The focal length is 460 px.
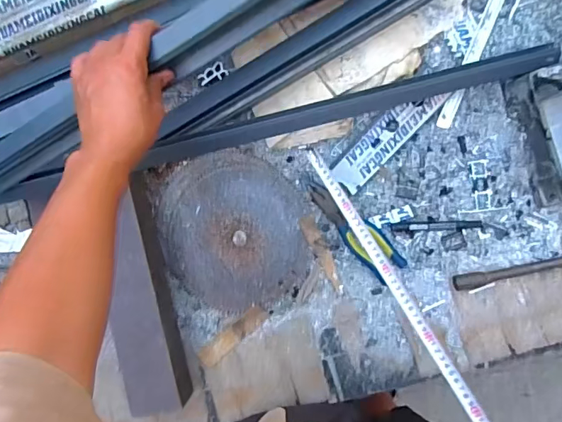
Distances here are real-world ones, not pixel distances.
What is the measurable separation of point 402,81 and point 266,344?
0.457m

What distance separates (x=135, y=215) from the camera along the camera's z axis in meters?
0.682

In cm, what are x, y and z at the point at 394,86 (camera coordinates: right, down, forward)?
(16.5, -18.2, 71.6)

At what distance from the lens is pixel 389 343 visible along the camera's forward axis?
0.732 metres

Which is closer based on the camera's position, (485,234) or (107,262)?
(107,262)

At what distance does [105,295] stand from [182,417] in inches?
16.36

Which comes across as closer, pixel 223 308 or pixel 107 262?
pixel 107 262

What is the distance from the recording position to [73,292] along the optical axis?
1.225ft

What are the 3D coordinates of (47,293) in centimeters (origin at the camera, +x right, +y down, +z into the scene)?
(-19.2, 6.7, 36.0)

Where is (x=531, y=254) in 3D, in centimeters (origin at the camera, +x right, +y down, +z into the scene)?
(36.7, 6.6, 72.6)

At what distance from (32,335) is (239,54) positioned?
0.562m

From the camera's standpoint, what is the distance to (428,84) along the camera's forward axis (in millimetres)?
713

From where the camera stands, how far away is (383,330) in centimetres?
73.7

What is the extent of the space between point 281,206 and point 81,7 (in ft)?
1.399

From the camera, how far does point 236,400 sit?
73.7cm

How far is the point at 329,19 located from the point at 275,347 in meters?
0.521

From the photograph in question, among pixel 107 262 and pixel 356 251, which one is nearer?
pixel 107 262

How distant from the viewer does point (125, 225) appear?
26.52 inches

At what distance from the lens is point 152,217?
0.764 m

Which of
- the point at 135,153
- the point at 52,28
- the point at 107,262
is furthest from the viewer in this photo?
the point at 52,28

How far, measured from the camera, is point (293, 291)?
748 millimetres

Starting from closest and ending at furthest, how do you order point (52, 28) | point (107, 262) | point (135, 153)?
point (107, 262)
point (135, 153)
point (52, 28)

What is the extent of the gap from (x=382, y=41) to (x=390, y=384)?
20.68 inches
